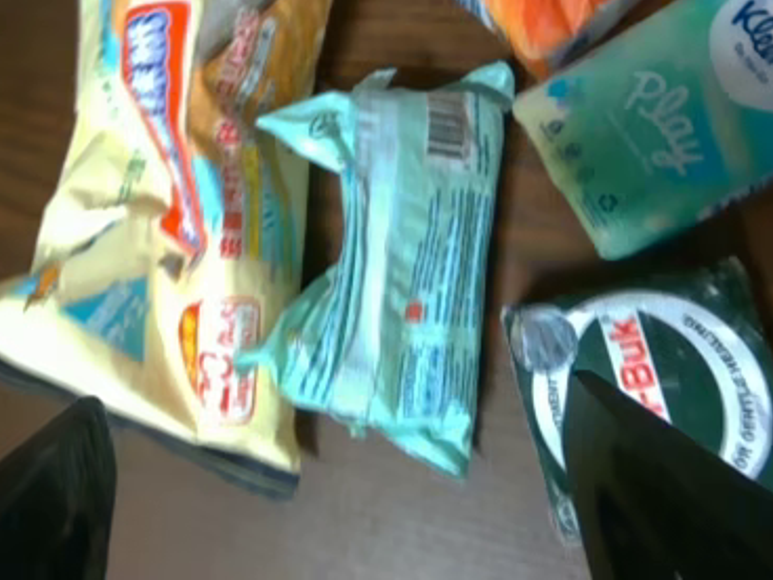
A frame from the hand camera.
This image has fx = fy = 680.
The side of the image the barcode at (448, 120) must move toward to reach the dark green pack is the right.
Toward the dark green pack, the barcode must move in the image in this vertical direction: down.
